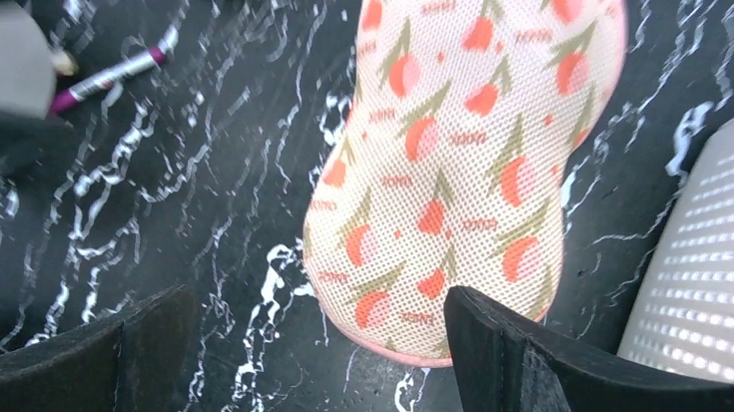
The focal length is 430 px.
Question: How far across, left or right, is the cream laundry basket at (695, 326) from the jaws? A rough figure will do. Use a full sentence.
Answer: The lateral offset of the cream laundry basket at (695, 326) from the gripper fingertips is 18 centimeters right.

Question: Could you tell me how far to the left or right the purple-capped pen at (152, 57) is from the fingers? A rough figure will do. Use a full sentence.
Answer: The lateral move that lines the hand up with the purple-capped pen is 16 centimeters left.

Question: How deep is the purple-capped pen relative to the fingertips, in the gripper's pointing direction? A rough figure will do. Use a full sentence.
Answer: In the gripper's forward direction, the gap from the tips to the purple-capped pen measures 31 centimeters.

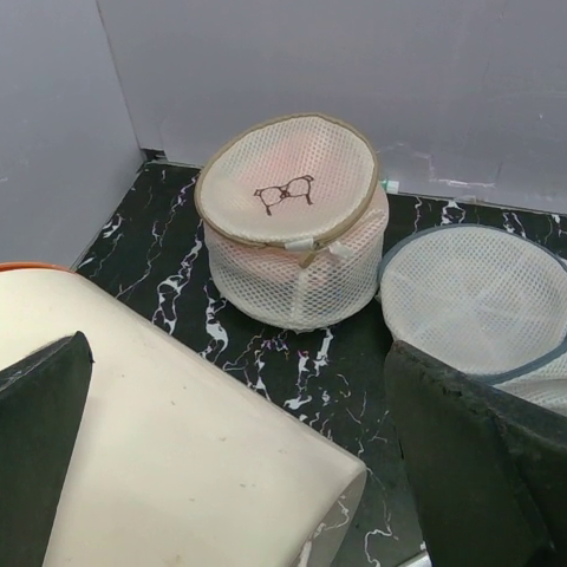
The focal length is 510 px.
Question: How far across, left or right, is the laundry bag at (289, 197) from the jaws? A rough figure will do. Use a full sentence.
Answer: The lateral offset of the laundry bag at (289, 197) from the gripper fingertips is 4 centimeters right.

Question: How deep is the laundry bag at (289, 197) relative to the fingertips, in the gripper's pointing direction? A rough figure will do. Use a full sentence.
Answer: In the gripper's forward direction, the gap from the tips to the laundry bag at (289, 197) measures 28 centimeters.

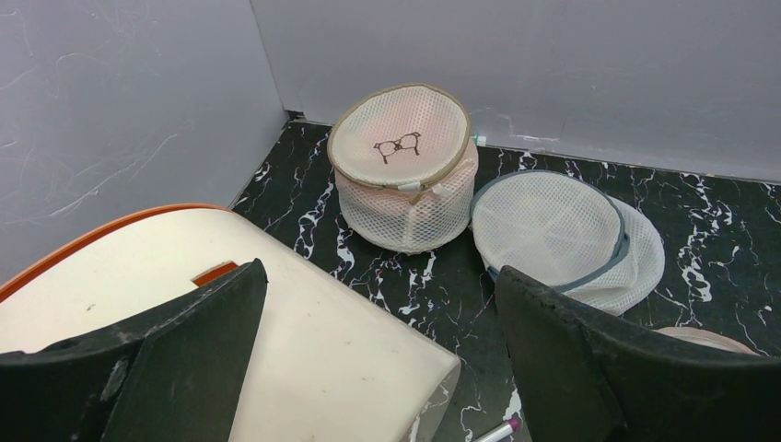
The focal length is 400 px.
Question: How far across, left or right, is the laundry bag at (402, 151) from the jaws? A rough figure will do. Use a full sentence.
Answer: The lateral offset of the laundry bag at (402, 151) from the gripper fingertips is 2 centimeters right.

Question: How deep is the laundry bag at (402, 151) relative to the fingertips, in the gripper's pointing direction? A rough figure will do. Use a full sentence.
Answer: In the gripper's forward direction, the gap from the tips to the laundry bag at (402, 151) measures 28 centimeters.

